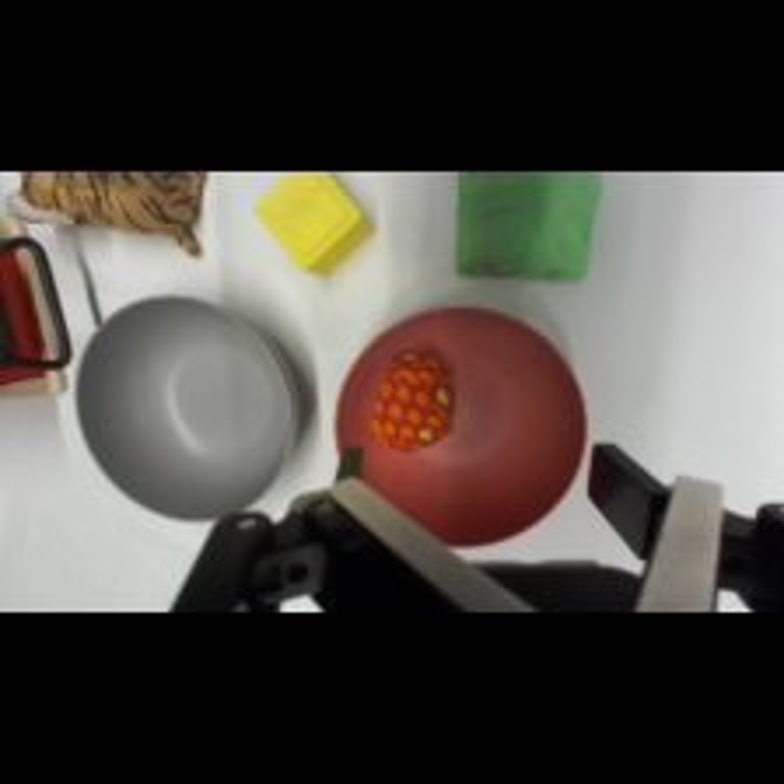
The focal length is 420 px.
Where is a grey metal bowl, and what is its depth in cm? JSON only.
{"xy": [183, 407], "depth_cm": 37.7}
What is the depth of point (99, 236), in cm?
35.9
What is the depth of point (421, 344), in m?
0.33
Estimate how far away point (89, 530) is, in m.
0.42
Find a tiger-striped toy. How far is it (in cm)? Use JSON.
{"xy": [124, 201], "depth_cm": 29.3}
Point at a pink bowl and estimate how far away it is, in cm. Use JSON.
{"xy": [516, 439], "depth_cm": 33.5}
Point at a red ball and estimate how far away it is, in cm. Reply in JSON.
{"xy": [414, 400], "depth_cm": 30.8}
